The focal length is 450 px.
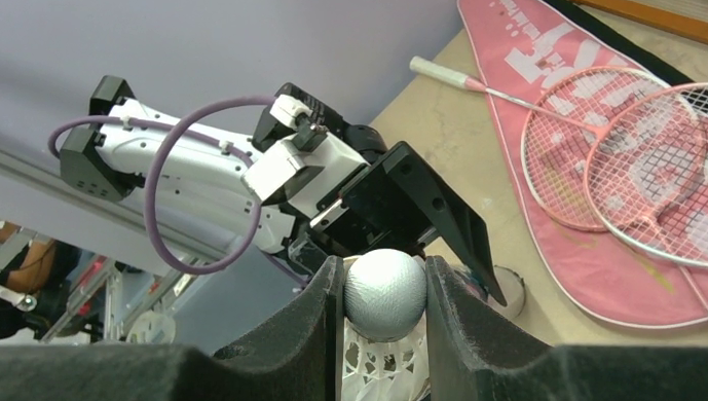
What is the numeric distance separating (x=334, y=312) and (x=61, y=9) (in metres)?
0.751

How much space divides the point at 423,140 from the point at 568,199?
0.293m

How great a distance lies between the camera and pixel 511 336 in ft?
0.252

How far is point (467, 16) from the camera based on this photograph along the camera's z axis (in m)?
0.800

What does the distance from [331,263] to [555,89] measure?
578mm

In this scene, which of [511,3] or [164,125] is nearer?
[164,125]

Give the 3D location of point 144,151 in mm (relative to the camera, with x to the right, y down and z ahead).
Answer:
(-197, -46, 441)

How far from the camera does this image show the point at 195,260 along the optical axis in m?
1.087

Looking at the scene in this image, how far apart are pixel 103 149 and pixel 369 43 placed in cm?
53.1

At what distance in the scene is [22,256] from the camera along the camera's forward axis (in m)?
1.511

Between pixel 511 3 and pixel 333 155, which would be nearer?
pixel 333 155

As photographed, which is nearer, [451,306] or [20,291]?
[451,306]

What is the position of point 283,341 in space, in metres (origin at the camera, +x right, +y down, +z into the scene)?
(-0.012, 0.024, 0.077)

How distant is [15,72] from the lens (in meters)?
0.686

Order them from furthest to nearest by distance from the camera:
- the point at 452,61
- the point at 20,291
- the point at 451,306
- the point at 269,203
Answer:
the point at 20,291, the point at 452,61, the point at 269,203, the point at 451,306

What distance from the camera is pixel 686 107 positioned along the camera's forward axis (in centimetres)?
46.6

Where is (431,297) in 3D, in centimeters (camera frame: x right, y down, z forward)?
(1.9, 2.4, 11.0)

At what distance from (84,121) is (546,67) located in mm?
579

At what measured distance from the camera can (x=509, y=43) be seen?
0.700 metres

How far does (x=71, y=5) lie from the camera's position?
2.165 feet

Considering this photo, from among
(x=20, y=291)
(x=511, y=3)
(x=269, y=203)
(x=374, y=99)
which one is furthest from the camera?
(x=20, y=291)

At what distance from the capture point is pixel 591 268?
0.468 meters

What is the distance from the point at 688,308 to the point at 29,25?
0.877 m
